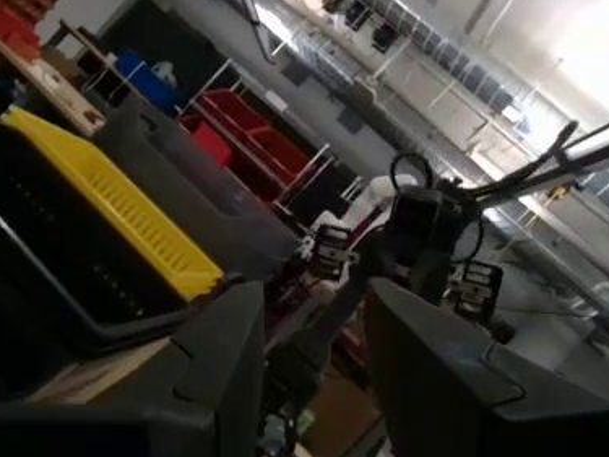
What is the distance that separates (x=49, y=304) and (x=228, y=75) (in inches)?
196.67

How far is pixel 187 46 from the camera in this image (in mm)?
4901

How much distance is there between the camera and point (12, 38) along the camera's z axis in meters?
2.47

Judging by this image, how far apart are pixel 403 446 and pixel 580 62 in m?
3.88

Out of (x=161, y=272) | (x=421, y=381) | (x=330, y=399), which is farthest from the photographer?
(x=330, y=399)

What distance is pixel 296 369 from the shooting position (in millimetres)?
772

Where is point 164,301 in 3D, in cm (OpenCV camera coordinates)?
(-7.9, 4.1, 29.2)

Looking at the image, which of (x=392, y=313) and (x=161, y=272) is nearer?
(x=392, y=313)

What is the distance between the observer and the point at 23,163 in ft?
0.99

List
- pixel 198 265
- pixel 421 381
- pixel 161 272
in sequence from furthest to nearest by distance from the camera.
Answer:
pixel 198 265
pixel 161 272
pixel 421 381

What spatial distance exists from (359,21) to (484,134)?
56.97 inches

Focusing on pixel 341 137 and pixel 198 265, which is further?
pixel 341 137

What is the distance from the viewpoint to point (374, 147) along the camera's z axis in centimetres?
494.9

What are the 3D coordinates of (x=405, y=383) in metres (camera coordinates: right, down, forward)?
(0.016, 0.024, 0.084)

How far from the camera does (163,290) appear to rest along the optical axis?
0.29 metres

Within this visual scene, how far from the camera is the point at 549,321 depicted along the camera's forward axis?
5.50 meters

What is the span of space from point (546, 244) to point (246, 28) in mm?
3536

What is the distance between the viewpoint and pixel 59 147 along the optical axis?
0.37m

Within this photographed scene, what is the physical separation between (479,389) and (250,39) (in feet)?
17.14

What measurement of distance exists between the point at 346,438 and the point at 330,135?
119.40 inches

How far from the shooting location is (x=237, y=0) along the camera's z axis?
484.9 centimetres

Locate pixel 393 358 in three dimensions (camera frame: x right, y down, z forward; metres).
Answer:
(0.015, 0.022, 0.089)

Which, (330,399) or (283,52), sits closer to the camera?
(330,399)
